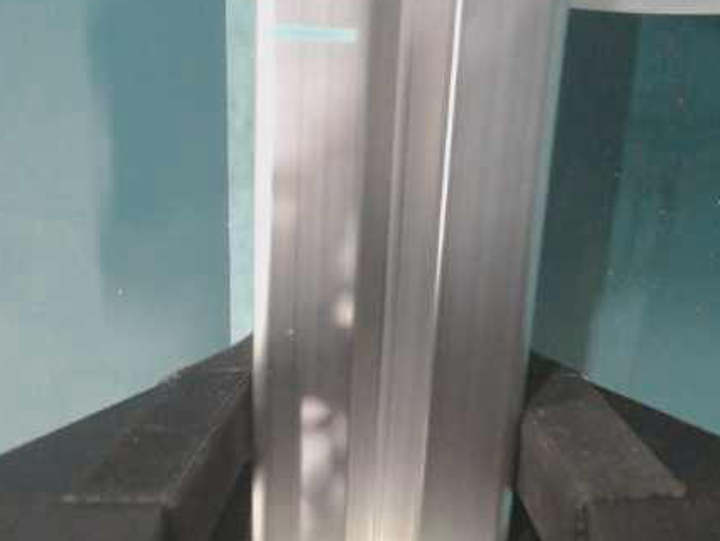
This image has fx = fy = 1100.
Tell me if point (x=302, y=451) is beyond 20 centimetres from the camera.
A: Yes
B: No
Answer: B
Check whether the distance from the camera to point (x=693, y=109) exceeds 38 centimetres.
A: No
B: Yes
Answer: A
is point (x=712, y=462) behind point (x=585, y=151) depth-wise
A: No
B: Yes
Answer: A
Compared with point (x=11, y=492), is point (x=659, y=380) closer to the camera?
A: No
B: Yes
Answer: A
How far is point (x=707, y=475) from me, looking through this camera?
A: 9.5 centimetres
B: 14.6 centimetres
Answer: A
